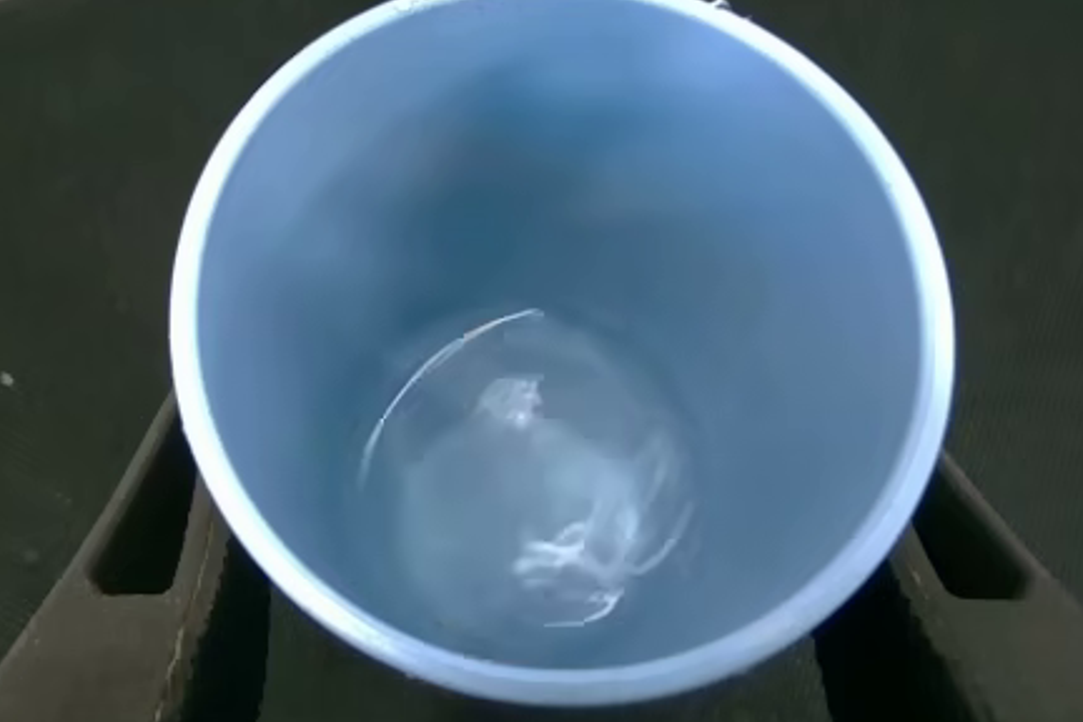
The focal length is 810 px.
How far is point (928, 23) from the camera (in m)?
0.23
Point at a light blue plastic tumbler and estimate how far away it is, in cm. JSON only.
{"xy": [560, 317], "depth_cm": 13.1}
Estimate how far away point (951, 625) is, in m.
0.08
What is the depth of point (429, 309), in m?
0.13
